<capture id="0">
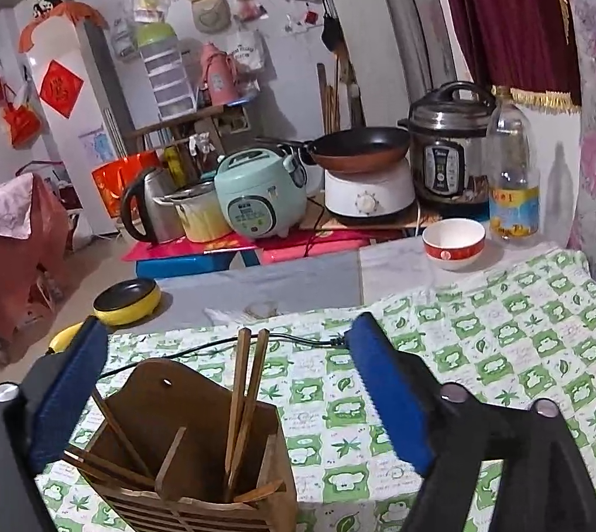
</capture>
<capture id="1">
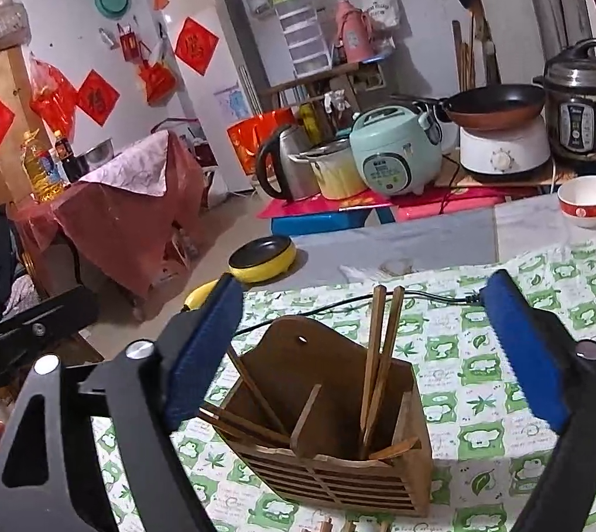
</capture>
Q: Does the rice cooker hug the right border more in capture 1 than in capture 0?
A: yes
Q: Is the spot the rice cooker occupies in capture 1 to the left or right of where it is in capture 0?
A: right
